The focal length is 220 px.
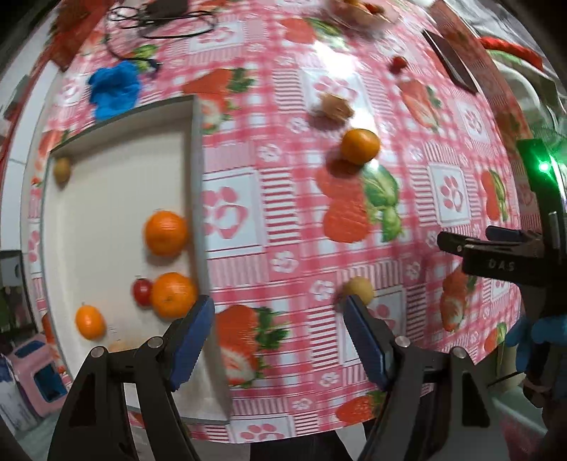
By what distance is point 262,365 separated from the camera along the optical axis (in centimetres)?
17.4

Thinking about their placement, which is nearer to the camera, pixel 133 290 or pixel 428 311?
pixel 133 290

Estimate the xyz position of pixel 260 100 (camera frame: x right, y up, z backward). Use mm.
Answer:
(-17, 136, -178)

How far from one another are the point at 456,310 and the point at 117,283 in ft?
1.219

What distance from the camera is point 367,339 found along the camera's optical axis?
80 mm

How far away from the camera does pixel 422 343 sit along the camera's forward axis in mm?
183

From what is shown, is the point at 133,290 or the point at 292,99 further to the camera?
the point at 292,99

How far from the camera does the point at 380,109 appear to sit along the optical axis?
0.606 feet

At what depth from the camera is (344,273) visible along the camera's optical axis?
180mm

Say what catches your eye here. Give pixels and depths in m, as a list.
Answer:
- small tomato [141, 291]: 0.149 m
- strawberry tablecloth [283, 198]: 0.177 m
- walnut [336, 106]: 0.158 m
- white tray [106, 198]: 0.165 m

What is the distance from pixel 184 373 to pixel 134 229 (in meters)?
0.150

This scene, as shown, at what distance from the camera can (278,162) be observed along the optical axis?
177mm

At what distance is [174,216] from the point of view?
0.147 meters

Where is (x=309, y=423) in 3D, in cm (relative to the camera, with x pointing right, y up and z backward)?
(3.4, -19.7, -17.5)

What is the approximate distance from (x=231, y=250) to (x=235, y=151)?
3.37 inches

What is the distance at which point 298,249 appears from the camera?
6.98 inches

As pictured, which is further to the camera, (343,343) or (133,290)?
(343,343)

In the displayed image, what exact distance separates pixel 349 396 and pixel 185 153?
0.290 metres
